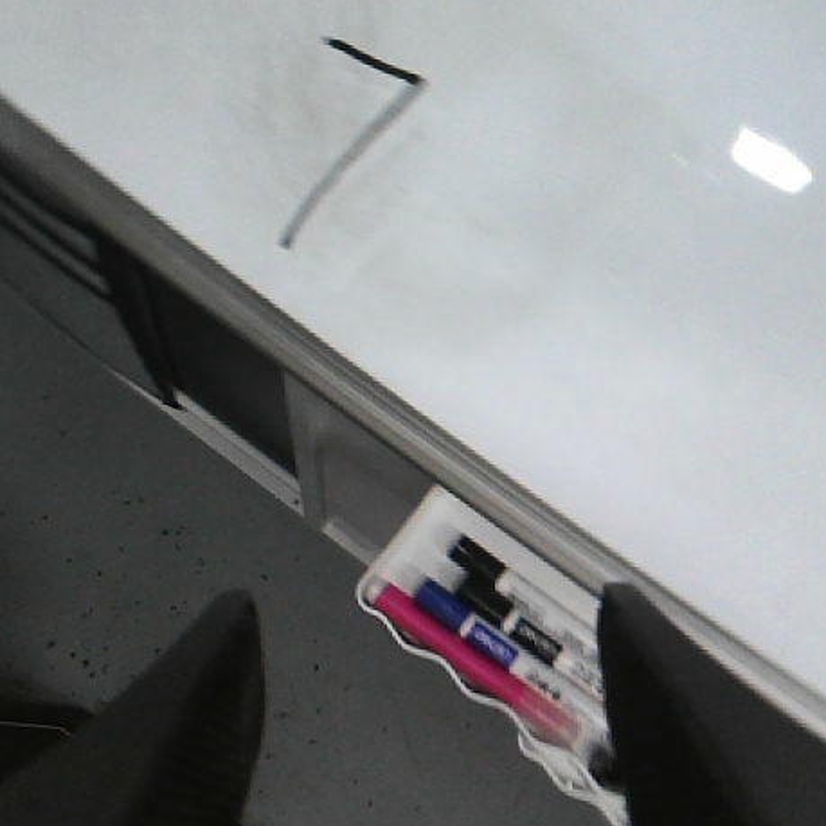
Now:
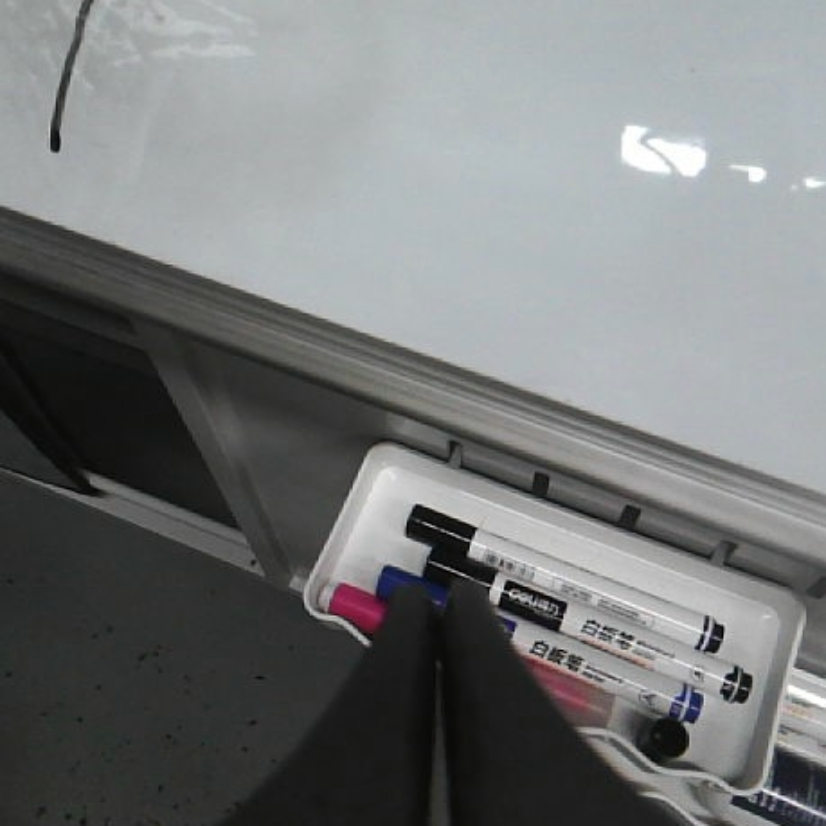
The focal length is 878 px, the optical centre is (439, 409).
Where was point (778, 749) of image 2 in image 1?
hidden
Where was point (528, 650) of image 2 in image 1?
[522, 674]
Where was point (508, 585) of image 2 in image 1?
[520, 621]
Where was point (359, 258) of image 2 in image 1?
[493, 400]
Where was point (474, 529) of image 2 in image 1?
[503, 568]
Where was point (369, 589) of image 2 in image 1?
[409, 594]
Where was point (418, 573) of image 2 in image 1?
[452, 591]
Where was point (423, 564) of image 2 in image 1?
[458, 584]
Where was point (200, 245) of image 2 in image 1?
[376, 349]
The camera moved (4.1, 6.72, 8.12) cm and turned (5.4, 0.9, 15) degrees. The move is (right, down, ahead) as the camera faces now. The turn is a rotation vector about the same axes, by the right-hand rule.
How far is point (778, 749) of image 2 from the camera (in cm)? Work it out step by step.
Same point in image 1: hidden, so can't triangulate
Estimated depth ≈ 41.8 cm
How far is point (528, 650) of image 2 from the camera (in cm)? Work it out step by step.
Same point in image 1: (522, 674)
Lens distortion: small
Corrected for the turn = (522, 674) rotated by (-5.4, -0.9, -15) degrees = (589, 735)
Disparity in y = 735 - 650 = 85 px
Pixels from centre = 735 - 409 = 326 px
Depth = (focal length * move down - pixels from centre * move ahead) / disparity = (878 * 6.72 - 326 * 8.12) / 85 = (5900.16 - 2647.12) / 85 = 3253.04 / 85 = 38.3 cm
